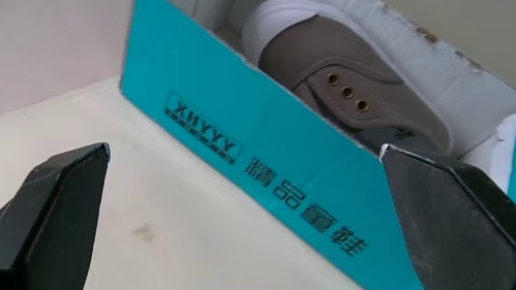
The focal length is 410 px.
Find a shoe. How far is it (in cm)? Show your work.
Pixel: (306, 43)
Edges: (258, 7), (447, 153)
Size in the image = √((447 - 258)² + (153 - 7)²) = 239 px
Real size ≈ 15.2 cm
Distance = focal length × real size / size in the image = 410 × 15.2 / 239 = 26.1 cm
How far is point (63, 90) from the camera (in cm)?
26.1
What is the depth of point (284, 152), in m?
0.212
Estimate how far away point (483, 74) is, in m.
0.254
